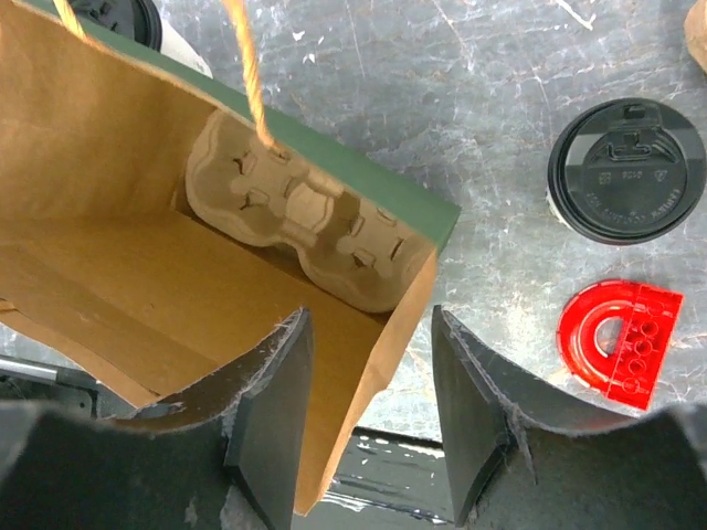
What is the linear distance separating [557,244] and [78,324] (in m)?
0.35

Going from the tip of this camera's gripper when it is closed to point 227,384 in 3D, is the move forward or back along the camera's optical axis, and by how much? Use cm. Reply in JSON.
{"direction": "back", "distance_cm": 6.1}

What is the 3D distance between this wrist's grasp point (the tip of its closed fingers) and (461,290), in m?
0.28

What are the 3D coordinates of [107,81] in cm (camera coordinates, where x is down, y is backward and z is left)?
(-9.8, -25.9, 13.0)

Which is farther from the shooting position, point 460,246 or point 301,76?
point 301,76

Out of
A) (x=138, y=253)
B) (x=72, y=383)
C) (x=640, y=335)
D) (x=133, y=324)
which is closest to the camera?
(x=133, y=324)

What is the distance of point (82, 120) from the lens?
10.00 inches

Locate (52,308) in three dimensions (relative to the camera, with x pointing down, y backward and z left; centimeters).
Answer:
(1.9, -20.9, 12.8)

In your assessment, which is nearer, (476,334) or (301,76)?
(476,334)

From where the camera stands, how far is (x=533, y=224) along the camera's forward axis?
400mm

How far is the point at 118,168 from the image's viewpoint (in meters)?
0.29

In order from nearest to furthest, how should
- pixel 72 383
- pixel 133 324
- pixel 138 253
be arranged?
pixel 133 324
pixel 138 253
pixel 72 383

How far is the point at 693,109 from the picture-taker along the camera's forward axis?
0.37 metres

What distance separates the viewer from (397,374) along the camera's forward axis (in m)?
0.43

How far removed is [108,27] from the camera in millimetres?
352

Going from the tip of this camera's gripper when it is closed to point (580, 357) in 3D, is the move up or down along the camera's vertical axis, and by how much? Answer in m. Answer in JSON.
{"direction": "down", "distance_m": 0.059}

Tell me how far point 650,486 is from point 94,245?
291 millimetres

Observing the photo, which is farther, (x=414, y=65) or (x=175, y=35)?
(x=414, y=65)

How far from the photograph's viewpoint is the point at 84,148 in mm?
262

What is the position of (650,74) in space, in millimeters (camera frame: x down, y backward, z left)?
(-156, -376, -242)

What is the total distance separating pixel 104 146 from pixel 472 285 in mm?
293

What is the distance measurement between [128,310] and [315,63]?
30.2cm

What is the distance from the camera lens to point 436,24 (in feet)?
1.36

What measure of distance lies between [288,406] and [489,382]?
4.0 cm

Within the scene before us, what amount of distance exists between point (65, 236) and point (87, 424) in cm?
26.4

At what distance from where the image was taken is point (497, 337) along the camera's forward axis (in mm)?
408

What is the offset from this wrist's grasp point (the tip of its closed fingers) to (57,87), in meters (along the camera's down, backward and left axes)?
(-0.102, -0.084, 0.146)
